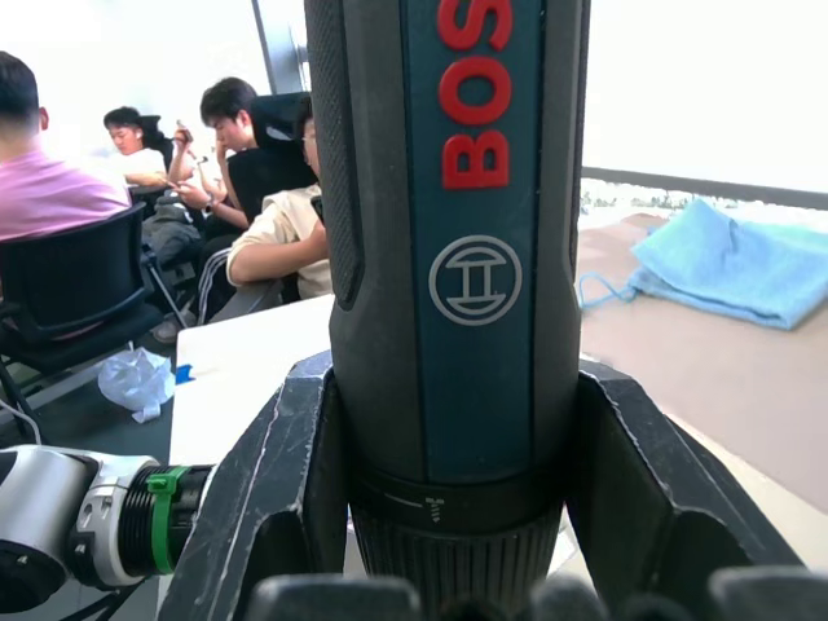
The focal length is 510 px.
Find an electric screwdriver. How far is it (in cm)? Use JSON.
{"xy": [449, 100], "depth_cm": 5.7}
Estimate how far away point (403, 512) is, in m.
0.07
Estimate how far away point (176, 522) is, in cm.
26.8
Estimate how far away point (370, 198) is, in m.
0.06
